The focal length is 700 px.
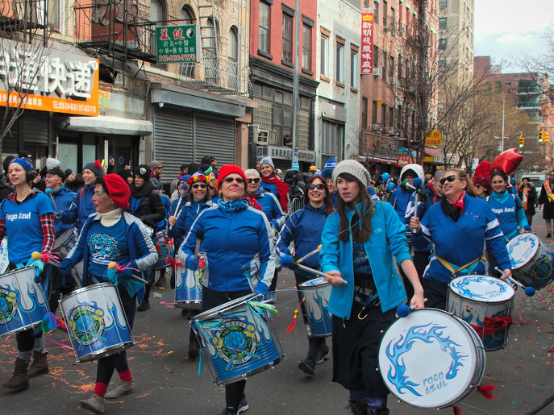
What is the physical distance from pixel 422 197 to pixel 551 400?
3.68 metres

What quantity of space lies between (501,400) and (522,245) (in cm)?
298

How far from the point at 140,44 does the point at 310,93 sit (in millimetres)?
16162

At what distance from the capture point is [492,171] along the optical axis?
9.85 metres

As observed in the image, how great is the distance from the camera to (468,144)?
44.8m

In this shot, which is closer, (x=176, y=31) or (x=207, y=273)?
(x=207, y=273)

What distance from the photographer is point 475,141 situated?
4686 cm

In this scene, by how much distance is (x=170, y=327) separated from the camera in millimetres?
8868

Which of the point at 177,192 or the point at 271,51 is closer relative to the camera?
the point at 177,192

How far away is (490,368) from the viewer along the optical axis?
286 inches

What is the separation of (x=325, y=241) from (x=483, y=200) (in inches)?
97.0

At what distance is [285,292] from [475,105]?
3606 centimetres

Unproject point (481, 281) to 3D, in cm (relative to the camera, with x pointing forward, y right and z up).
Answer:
(611, 175, -64)

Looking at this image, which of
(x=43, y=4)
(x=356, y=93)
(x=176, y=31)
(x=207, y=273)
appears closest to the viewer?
(x=207, y=273)

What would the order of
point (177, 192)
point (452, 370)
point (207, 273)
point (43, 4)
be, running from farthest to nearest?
point (43, 4) > point (177, 192) > point (207, 273) > point (452, 370)

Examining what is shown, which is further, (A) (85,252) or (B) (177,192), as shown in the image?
(B) (177,192)

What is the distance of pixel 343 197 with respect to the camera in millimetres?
4932

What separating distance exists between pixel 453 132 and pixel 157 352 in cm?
3816

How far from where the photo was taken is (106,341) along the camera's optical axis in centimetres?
516

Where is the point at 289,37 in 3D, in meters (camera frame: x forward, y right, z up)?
(32.50, 0.56, 7.83)

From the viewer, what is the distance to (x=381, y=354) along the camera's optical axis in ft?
14.3

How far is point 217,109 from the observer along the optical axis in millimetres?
25417

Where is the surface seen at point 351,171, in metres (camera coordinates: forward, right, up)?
(4.95, 0.52, 0.25)
